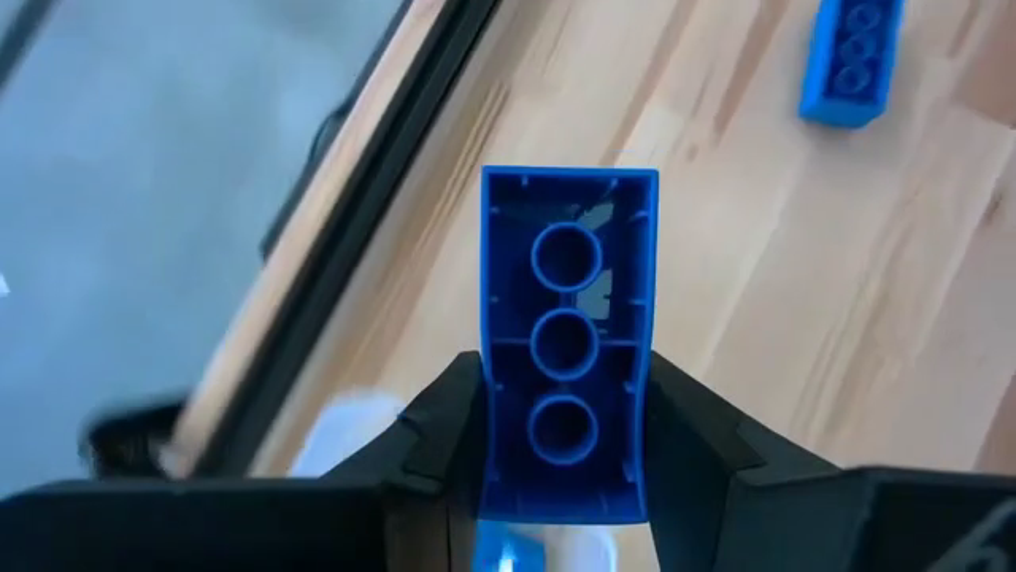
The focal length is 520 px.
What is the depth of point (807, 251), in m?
0.264
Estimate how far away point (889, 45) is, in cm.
24.9
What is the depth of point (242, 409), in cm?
25.3
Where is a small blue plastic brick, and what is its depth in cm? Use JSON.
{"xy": [569, 216], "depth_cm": 9.9}
